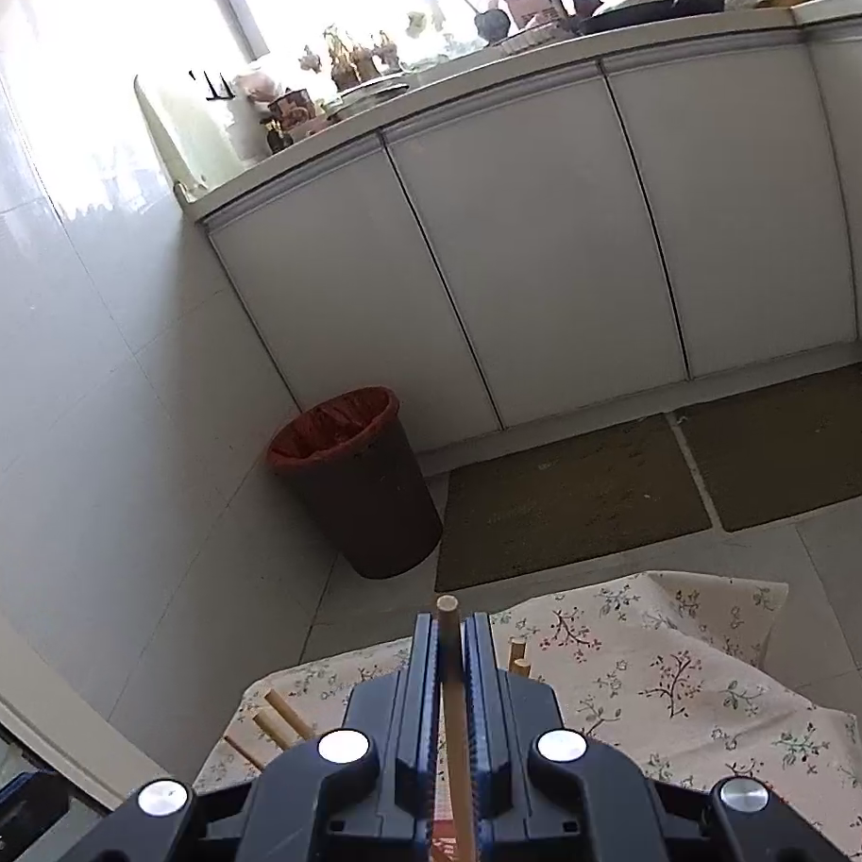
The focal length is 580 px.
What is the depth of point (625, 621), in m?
0.481
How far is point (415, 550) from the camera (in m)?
1.108
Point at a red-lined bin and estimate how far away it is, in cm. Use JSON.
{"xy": [360, 481], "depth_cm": 98.3}
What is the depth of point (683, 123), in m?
0.800
